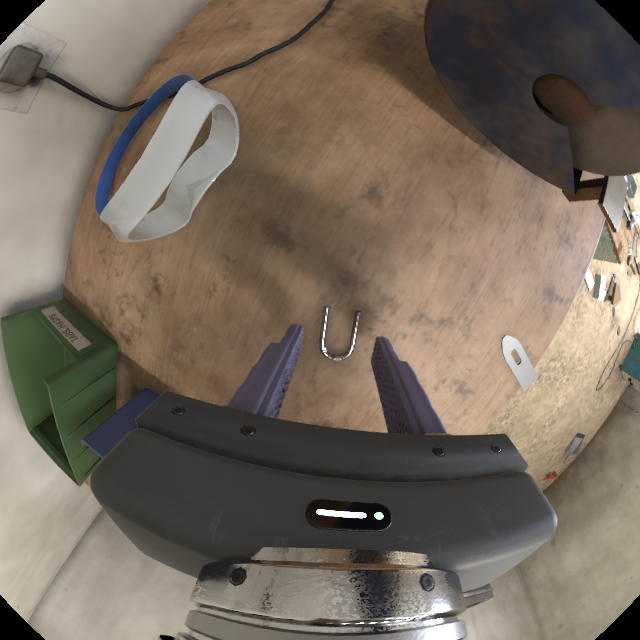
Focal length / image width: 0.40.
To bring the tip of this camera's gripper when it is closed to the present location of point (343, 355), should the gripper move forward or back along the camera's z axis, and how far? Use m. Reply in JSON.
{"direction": "forward", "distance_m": 0.027}

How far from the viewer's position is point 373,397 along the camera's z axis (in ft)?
0.82

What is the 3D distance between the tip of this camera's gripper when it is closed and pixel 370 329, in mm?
41

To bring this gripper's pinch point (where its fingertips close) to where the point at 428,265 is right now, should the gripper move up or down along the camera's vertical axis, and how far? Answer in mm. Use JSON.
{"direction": "up", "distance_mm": 69}

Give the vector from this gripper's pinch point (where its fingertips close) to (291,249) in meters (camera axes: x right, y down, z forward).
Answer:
(-0.040, -0.081, 0.008)

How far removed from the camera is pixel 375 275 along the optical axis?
0.710 ft

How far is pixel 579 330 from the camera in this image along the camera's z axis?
1052mm

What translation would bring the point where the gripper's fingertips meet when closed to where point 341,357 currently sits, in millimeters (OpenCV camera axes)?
(5, 15, 28)

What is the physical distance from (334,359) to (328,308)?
0.161 feet

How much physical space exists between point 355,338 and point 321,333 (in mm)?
31

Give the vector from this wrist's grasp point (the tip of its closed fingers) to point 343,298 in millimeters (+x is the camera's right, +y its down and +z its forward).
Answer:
(6, -39, 17)

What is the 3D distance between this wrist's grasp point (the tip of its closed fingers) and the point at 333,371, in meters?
0.05

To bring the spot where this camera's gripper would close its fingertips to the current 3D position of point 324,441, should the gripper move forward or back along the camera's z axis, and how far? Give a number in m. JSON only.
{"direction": "back", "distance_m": 0.139}

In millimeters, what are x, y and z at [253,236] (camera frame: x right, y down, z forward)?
(-59, -75, 214)

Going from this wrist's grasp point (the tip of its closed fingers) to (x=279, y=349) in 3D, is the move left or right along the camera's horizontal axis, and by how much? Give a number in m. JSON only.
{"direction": "left", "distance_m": 0.039}

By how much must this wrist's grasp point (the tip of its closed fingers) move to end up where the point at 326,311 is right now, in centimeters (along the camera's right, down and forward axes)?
(-0.9, -2.7, 1.6)

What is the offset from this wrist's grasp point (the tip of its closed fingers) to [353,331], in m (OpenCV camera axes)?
(0.015, -0.010, 0.020)

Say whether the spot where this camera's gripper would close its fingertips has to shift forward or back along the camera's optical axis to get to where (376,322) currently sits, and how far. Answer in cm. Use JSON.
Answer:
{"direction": "forward", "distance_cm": 2.2}

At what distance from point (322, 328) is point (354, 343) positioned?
1.28 inches

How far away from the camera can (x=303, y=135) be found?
0.18m
